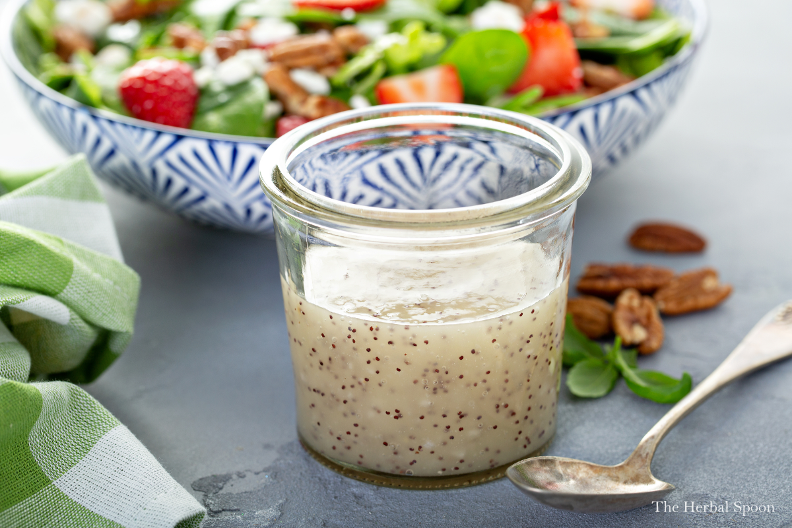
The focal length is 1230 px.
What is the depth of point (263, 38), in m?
0.444
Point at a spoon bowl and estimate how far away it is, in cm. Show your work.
Pixel: (585, 485)
Opposite edges: (506, 474), (672, 490)
Size in the image = sqrt((672 - 506)^2 + (490 - 474)^2) = 167 px
True size: about 4.2 cm
Depth = focal length * true size / size in the image = 1230 * 4.2 / 167 = 30.9 cm
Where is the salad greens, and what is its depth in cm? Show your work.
Pixel: (613, 365)
Opposite edges: (563, 352), (686, 393)
Size in the image = sqrt((686 - 563)^2 + (393 - 352)^2) = 130 px
True size: about 3.7 cm
Depth = focal length * true size / size in the image = 1230 * 3.7 / 130 = 35.0 cm
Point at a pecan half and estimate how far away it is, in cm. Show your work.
Pixel: (622, 278)
Opposite edges: (577, 282), (673, 275)
Size in the image = sqrt((673 - 577)^2 + (282 - 275)^2) = 96 px
True size: about 3.1 cm
Depth = focal length * true size / size in the image = 1230 * 3.1 / 96 = 39.7 cm
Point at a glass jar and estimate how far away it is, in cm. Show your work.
Pixel: (425, 287)
Opposite edges: (425, 103), (425, 487)
Size in the image = 487 - 103 = 384 px
True size: about 9.8 cm
Depth = focal length * true size / size in the image = 1230 * 9.8 / 384 = 31.4 cm
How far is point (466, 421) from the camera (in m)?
0.314
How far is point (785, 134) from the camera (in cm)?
51.4
